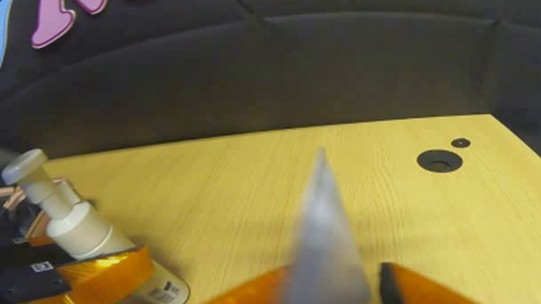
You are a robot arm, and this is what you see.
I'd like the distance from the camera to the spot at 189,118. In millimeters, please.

451 mm.

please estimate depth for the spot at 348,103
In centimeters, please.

39.4 cm.

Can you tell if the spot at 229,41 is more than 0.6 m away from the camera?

No.

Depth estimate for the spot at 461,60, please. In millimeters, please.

297 mm.

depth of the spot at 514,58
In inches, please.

10.2 in.

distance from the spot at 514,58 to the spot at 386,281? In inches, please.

17.0 in.

